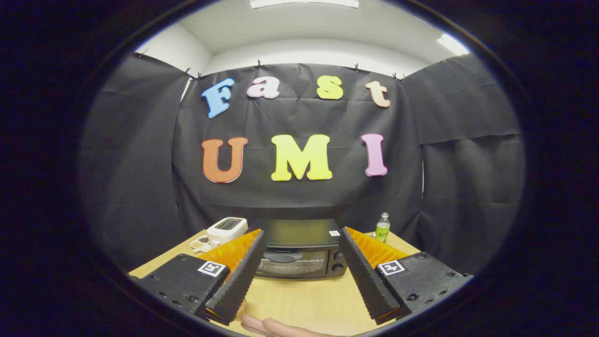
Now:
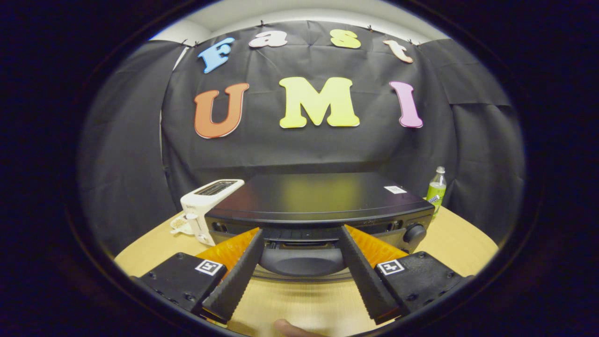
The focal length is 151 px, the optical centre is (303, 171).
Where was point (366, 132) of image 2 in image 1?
[337, 183]
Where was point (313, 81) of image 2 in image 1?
[298, 138]
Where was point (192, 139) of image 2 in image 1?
[200, 179]
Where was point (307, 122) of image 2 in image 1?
[291, 177]
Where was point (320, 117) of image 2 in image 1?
[302, 172]
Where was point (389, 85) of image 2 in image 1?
[360, 138]
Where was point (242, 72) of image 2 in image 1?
[241, 125]
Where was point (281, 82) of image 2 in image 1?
[272, 139]
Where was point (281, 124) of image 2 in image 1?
[272, 178]
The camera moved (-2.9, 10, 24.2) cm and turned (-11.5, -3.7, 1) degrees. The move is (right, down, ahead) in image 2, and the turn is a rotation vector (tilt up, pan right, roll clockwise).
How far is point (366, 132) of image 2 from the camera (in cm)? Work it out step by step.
Match in image 1: (337, 183)
Lens distortion: too large to triangulate
Estimated depth ≈ 60.5 cm
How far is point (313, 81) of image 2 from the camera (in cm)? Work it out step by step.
Match in image 1: (298, 138)
Lens distortion: too large to triangulate
Estimated depth ≈ 60.7 cm
